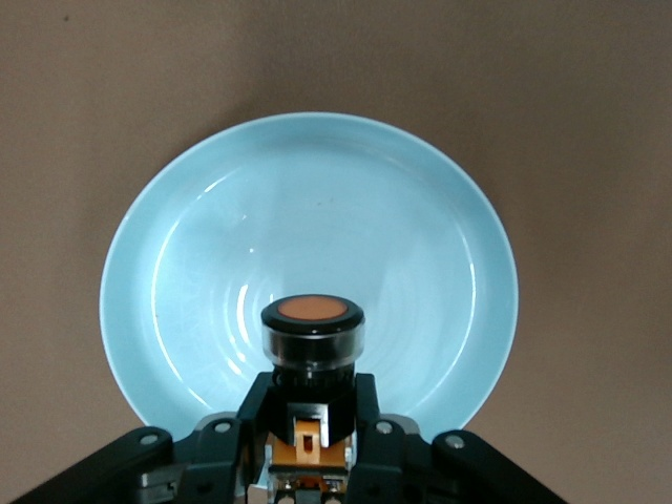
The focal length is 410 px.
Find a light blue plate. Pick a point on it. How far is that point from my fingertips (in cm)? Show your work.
Where the fingertips would meet: at (313, 410), depth ≈ 16.4 cm
Light blue plate: at (292, 204), depth ≈ 17.8 cm
Forward = object depth − fingertip depth = 17.8 − 16.4 = 1.4 cm
Right of the fingertips ≈ -1.0 cm
Down from the fingertips ≈ -8.5 cm
Distance = √(forward² + right² + down²) = √(1.4² + (-1.0)² + (-8.5)²) = 8.7 cm
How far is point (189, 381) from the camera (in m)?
0.199
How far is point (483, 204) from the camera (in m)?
0.174
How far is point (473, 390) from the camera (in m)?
0.204
